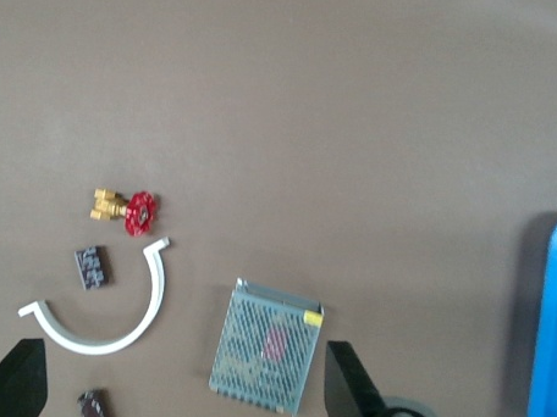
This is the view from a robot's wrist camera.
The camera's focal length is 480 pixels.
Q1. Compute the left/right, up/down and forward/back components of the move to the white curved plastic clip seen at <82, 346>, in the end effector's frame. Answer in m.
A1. Left by 0.146 metres, down by 0.158 metres and forward by 0.376 metres.

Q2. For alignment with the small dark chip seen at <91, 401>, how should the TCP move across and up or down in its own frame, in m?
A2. Left by 0.135 metres and down by 0.221 metres.

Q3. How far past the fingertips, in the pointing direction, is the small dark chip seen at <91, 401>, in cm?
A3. About 36.8 centimetres.

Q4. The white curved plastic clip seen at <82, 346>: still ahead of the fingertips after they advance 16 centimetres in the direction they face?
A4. Yes.

